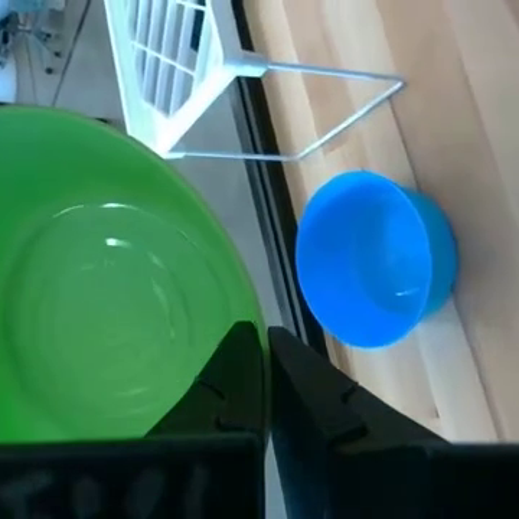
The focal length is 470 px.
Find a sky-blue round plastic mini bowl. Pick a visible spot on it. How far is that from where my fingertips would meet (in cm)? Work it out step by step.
Where the fingertips would meet: at (269, 345), depth: about 11.0 cm
Sky-blue round plastic mini bowl: at (376, 261), depth: about 35.4 cm
Forward = object depth - fingertip depth = 35.4 - 11.0 = 24.4 cm
Right of the fingertips: about 10.4 cm
Down from the fingertips: about -2.1 cm
Straight-line distance = sqrt(forward^2 + right^2 + down^2) = sqrt(24.4^2 + 10.4^2 + (-2.1)^2) = 26.6 cm
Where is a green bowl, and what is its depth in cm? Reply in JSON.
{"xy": [41, 290], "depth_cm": 14.3}
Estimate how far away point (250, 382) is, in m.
0.076
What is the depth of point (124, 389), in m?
0.142
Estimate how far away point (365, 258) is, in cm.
36.2
